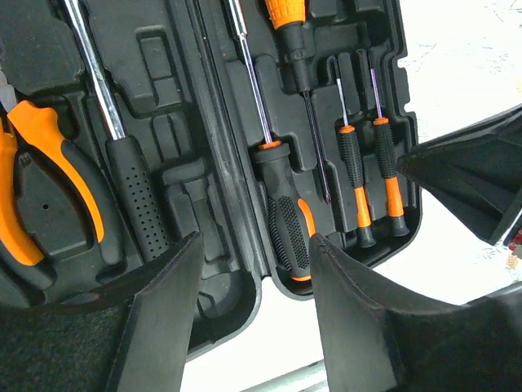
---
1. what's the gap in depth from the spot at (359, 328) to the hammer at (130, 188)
102 mm
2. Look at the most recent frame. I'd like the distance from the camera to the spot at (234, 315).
215 mm
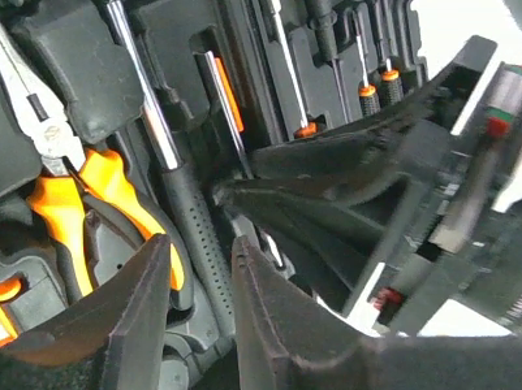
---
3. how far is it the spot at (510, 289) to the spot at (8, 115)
168 mm
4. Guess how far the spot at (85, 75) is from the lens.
175 mm
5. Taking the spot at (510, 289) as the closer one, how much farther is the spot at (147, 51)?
34 mm
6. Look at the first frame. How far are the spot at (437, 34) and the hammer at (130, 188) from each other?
296 mm
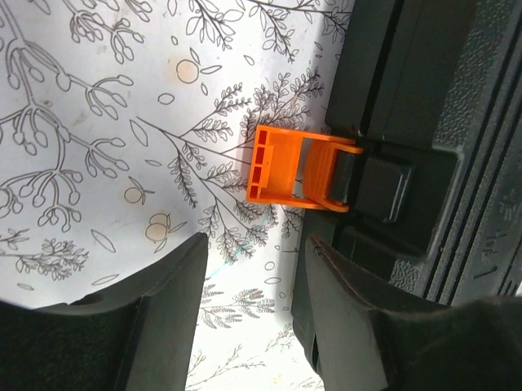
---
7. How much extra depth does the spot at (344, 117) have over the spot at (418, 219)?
23 mm
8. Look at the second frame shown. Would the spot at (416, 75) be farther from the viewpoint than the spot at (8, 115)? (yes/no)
Yes
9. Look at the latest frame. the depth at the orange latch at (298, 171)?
166 mm
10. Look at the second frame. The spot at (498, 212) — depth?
146 mm
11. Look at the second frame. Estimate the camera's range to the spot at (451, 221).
137 mm
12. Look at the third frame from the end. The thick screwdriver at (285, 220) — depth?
208 mm
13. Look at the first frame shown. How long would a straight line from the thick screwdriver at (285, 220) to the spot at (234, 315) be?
74 mm
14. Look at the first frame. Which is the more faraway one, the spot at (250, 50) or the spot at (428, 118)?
The spot at (428, 118)
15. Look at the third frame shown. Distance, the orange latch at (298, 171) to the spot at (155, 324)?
109 mm
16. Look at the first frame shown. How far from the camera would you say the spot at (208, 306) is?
224 mm
